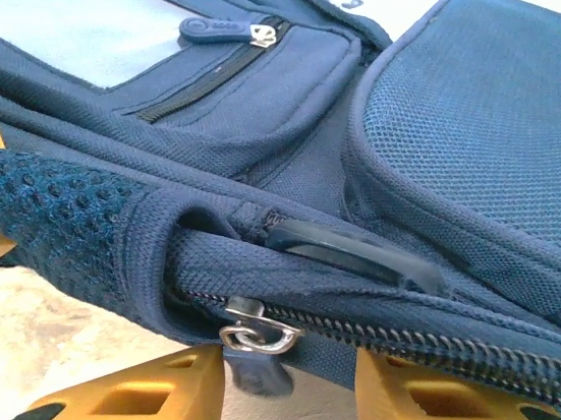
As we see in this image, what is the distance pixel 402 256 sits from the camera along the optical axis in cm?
7.1

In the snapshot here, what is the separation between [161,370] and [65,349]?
0.101 meters

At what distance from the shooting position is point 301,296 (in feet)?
0.235

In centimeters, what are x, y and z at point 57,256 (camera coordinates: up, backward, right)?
(-0.9, -7.7, -4.3)

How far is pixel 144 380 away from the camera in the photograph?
0.238 feet

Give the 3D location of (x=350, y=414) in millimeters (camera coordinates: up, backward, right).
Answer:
(-78, -148, 27)

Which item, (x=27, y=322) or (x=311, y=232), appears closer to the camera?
(x=311, y=232)

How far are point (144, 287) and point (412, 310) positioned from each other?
0.156ft

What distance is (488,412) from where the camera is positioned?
62mm

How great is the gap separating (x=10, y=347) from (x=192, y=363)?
114 mm

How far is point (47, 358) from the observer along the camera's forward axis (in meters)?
0.151

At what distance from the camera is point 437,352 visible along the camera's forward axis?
64 mm

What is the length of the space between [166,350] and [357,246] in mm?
114

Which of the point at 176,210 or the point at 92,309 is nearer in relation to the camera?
the point at 176,210

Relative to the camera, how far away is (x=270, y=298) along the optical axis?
0.074m

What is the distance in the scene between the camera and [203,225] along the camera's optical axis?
81 mm

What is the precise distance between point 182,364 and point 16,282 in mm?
128

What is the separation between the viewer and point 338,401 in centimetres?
15.1

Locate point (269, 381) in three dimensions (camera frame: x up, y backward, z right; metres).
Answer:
(-0.047, -0.106, -0.003)

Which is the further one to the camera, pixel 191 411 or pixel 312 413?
pixel 312 413

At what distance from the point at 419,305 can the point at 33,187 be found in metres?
0.071
